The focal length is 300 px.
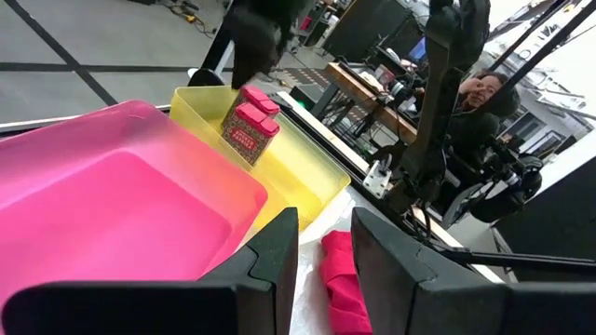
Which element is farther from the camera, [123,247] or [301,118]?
[301,118]

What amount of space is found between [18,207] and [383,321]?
1.024 ft

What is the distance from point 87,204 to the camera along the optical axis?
0.940 feet

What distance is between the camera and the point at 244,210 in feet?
1.20

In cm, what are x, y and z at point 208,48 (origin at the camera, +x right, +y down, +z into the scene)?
(-89.2, -117.8, 291.7)

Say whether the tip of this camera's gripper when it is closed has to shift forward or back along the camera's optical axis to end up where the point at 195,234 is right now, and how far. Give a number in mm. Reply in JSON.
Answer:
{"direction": "forward", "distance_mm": 221}

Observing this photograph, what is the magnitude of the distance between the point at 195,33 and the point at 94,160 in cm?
310.0

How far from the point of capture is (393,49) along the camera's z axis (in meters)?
2.67

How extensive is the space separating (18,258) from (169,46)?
2.69 metres

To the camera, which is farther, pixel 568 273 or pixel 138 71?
pixel 138 71

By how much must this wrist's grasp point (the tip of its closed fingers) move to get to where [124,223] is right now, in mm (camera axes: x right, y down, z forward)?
(-182, 34, 184)

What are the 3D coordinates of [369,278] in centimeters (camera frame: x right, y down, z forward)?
(2.0, 3.1, 8.5)

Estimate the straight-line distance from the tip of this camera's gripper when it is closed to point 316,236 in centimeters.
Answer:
35.0

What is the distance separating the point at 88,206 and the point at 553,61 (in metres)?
4.92

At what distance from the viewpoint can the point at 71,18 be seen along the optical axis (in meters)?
2.02

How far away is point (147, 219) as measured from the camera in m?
0.31

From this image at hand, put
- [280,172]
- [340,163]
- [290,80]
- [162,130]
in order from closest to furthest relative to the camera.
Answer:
[162,130] → [280,172] → [340,163] → [290,80]

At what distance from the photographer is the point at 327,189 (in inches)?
20.34

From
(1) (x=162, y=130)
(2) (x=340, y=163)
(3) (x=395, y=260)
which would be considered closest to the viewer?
(3) (x=395, y=260)

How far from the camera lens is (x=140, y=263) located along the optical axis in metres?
0.28

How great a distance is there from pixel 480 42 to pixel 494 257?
40.1cm

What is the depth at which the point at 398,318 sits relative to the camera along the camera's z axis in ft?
0.23

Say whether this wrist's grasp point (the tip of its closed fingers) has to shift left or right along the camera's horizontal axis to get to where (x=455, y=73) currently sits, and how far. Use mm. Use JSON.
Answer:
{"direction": "right", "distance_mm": 218}

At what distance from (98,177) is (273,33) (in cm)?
23.4

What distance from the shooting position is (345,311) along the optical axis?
33.4 cm

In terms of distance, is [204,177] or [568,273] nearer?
[204,177]

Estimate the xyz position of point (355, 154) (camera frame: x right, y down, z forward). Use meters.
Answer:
(0.145, -0.042, 0.791)
